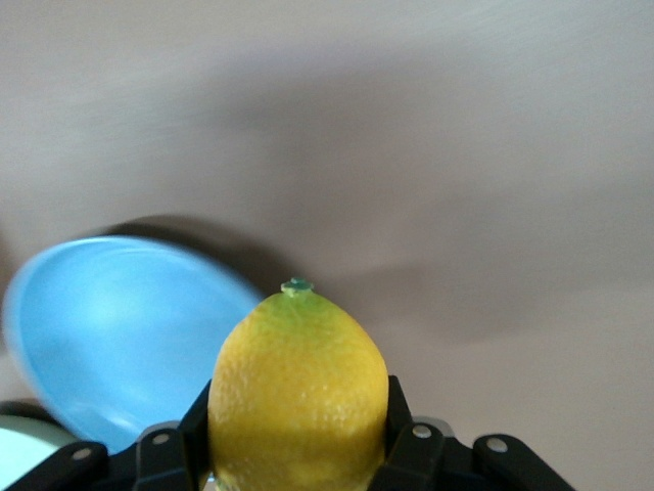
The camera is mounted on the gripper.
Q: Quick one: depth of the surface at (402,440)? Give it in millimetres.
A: 109 mm
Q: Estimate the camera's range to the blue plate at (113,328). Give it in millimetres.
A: 271 mm
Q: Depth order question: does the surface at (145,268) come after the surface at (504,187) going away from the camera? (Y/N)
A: Y
